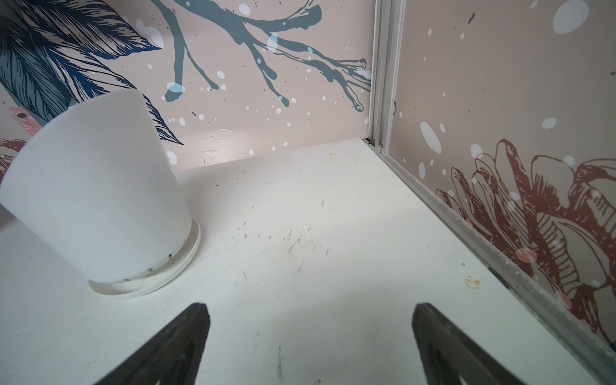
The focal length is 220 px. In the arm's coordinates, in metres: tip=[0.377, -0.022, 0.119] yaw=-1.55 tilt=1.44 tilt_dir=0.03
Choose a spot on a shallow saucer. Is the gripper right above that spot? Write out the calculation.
Shallow saucer: at (139, 289)
Going straight down, the gripper lands: below the image
Gap right in the image: about -0.184 m
Gap up in the image: about 0.079 m
Image right, in the arm's axes = (cos(yaw), sin(yaw)) = (cos(-1.55), sin(-1.55)) = (0.021, -1.000)
Image up, in the arm's axes = (-sin(yaw), cos(yaw)) = (1.000, 0.021)
Move = gap right * image right + gap up * image up = -0.184 * (0.021, -1.000) + 0.079 * (1.000, 0.021) = (0.075, 0.186) m
Target = tip + move = (0.377, -0.022) + (0.075, 0.186) = (0.452, 0.164) m
Distance to move = sqrt(0.075^2 + 0.186^2) = 0.201 m
Lined up (within 0.02 m)? 0.201 >= 0.02, so no
